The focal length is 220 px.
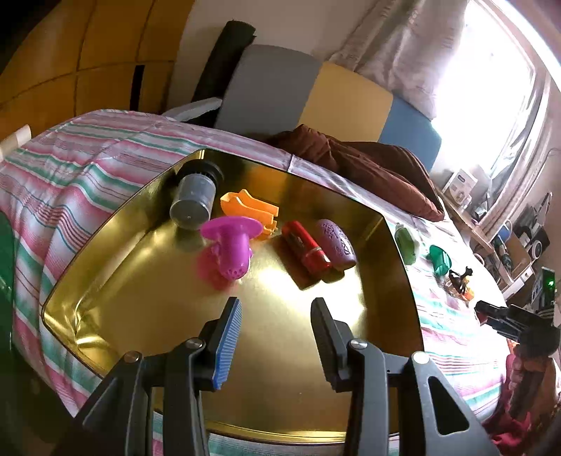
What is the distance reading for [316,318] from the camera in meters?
0.103

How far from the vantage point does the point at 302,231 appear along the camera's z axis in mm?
237

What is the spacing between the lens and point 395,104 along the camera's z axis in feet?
2.505

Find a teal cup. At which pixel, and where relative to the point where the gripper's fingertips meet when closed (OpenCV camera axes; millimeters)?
(440, 260), offset (344, -2, 222)

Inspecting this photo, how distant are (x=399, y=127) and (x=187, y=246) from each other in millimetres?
1083

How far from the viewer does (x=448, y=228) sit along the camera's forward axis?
59.3 centimetres

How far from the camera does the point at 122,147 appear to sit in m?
0.302

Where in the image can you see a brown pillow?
(368, 158)

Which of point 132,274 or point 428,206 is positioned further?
point 428,206

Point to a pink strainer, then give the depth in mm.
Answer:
(233, 246), 175 mm

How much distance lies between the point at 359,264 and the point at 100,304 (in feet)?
0.967

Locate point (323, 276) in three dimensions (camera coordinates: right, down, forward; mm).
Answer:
(53, 36, 234)

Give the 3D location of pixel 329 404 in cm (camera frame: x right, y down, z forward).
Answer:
(4.5, 13.3, 13.8)

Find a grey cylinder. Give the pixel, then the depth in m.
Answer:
(195,198), 0.190 m

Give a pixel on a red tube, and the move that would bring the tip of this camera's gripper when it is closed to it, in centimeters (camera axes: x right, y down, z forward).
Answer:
[307,251], offset (3.3, -2.7, 9.3)

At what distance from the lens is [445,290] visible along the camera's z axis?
0.320m

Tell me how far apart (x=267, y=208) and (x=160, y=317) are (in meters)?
0.158

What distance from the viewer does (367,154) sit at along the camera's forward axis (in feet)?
2.124

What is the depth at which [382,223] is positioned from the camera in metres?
0.275

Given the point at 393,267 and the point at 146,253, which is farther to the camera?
the point at 393,267

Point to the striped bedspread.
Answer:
[88,165]

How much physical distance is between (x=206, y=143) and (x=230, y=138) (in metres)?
0.075

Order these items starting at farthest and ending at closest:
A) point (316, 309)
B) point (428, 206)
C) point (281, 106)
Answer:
point (281, 106), point (428, 206), point (316, 309)
